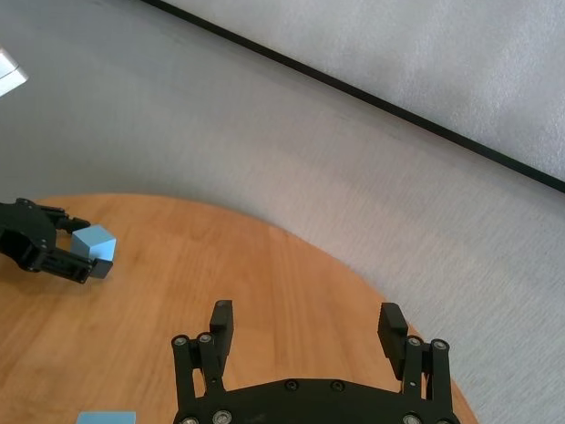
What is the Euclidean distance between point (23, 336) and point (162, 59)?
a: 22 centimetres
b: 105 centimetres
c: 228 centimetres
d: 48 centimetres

d

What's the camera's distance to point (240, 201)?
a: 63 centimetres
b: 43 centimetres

a

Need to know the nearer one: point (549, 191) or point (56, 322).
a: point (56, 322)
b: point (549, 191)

a

